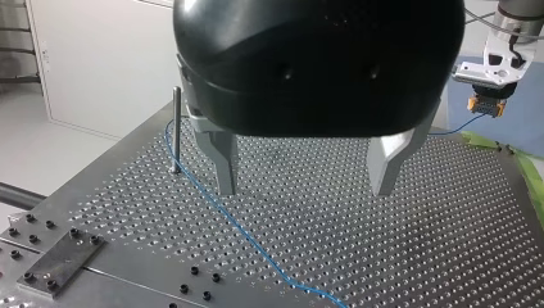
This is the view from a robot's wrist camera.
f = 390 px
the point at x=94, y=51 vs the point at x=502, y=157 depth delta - 2.5ft
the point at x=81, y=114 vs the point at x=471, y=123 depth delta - 2.7ft
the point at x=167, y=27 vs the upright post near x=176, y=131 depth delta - 3.0ft
